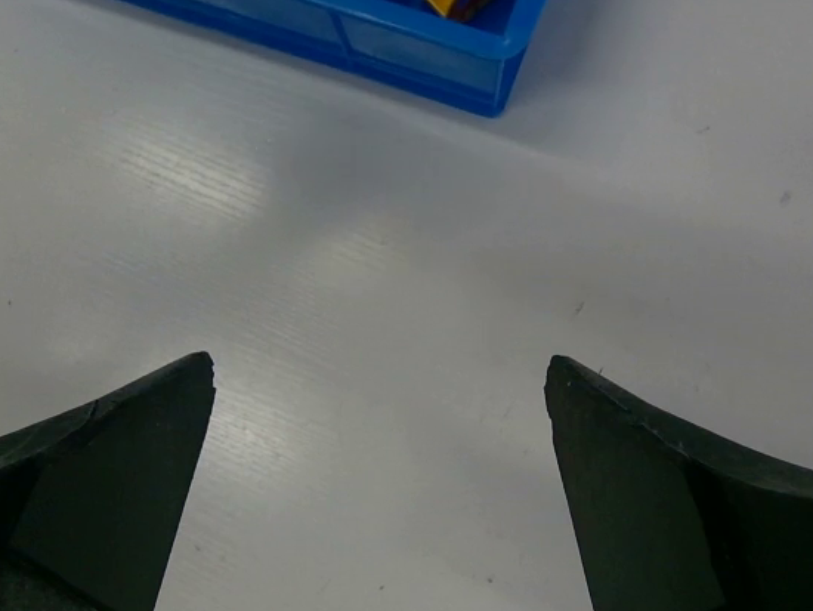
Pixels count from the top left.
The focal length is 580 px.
depth to the blue tray near <367, 25> ... 26.5 cm
the blue tray near <367, 25> side relative to gripper (left/right) ... Left
